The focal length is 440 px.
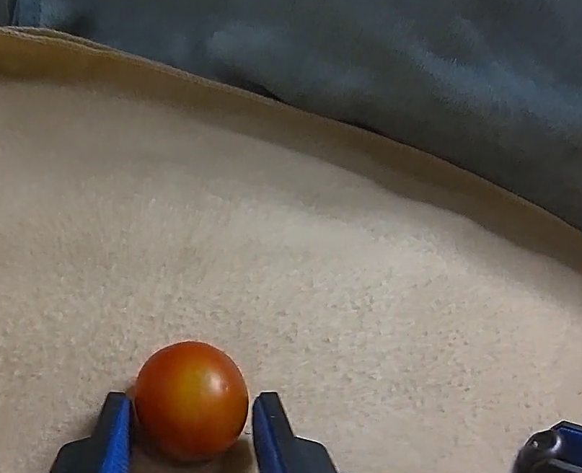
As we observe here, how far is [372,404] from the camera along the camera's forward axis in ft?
0.487

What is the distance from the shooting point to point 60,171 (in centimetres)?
16.6

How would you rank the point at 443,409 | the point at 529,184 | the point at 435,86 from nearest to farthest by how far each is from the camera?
the point at 443,409 < the point at 435,86 < the point at 529,184

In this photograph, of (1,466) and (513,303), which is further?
(513,303)

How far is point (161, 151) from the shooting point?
195mm

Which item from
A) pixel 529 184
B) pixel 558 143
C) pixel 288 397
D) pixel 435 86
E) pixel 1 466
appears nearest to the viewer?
pixel 1 466

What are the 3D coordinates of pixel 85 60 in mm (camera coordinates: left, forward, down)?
(98, 194, -92)

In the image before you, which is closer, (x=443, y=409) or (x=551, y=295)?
(x=443, y=409)

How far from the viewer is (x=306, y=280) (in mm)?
177

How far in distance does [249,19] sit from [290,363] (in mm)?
175

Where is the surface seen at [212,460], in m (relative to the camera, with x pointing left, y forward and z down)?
(0.021, 0.114, 0.064)

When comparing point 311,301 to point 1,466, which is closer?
point 1,466

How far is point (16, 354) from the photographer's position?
11.0 cm

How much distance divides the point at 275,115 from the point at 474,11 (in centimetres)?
12.8

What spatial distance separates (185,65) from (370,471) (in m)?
0.211

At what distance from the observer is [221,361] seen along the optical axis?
11.4 centimetres

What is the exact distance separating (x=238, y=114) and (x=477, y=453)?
0.197 metres

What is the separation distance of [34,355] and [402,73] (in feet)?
0.699

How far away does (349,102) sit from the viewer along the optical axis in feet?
0.775

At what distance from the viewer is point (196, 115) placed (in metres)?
0.220

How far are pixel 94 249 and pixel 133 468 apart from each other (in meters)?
0.079

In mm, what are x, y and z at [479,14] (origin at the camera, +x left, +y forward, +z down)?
(-107, 204, -120)

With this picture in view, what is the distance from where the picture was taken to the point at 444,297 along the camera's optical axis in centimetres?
20.6
